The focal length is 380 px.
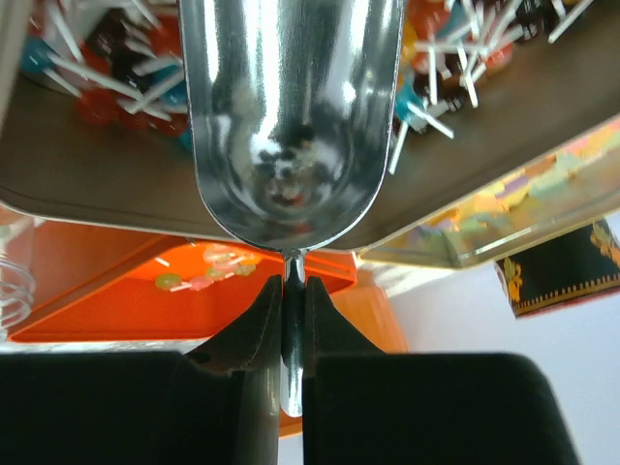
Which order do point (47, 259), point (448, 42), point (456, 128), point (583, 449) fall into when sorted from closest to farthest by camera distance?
point (448, 42)
point (456, 128)
point (47, 259)
point (583, 449)

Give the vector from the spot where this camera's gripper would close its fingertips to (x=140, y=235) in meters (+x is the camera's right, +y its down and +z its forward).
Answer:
(-0.075, -0.019, 0.030)

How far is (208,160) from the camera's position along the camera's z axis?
4.51 inches

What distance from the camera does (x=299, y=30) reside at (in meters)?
0.102

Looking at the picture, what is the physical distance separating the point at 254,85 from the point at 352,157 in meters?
0.036

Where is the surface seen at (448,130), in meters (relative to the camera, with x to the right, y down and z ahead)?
(0.069, -0.053, 0.194)

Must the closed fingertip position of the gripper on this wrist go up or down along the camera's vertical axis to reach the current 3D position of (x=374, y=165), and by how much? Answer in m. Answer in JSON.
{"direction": "up", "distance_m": 0.041}

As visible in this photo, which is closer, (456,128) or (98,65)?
(98,65)

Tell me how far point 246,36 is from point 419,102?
0.352 ft

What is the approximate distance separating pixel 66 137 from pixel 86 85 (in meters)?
0.024

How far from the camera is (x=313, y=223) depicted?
122mm

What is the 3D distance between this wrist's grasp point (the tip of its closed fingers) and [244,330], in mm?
59

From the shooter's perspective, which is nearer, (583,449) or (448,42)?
(448,42)

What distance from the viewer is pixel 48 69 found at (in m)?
0.132

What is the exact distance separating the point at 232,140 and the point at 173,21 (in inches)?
2.09

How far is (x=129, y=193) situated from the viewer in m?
0.163

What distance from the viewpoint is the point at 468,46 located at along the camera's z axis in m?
0.163

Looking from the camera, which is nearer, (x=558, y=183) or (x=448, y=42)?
(x=448, y=42)

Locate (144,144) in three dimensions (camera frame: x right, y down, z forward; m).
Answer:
(-0.076, -0.041, 0.172)

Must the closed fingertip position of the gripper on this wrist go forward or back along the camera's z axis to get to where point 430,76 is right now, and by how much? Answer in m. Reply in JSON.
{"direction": "forward", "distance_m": 0.020}

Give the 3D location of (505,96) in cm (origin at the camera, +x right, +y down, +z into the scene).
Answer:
(9.2, -6.6, 18.1)

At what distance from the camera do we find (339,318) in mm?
99

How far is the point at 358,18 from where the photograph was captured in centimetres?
10.1

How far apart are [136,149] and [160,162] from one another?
1.1 centimetres

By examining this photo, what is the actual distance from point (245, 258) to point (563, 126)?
0.839 feet

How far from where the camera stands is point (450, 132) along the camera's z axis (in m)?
0.196

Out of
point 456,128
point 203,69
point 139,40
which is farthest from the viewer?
point 456,128
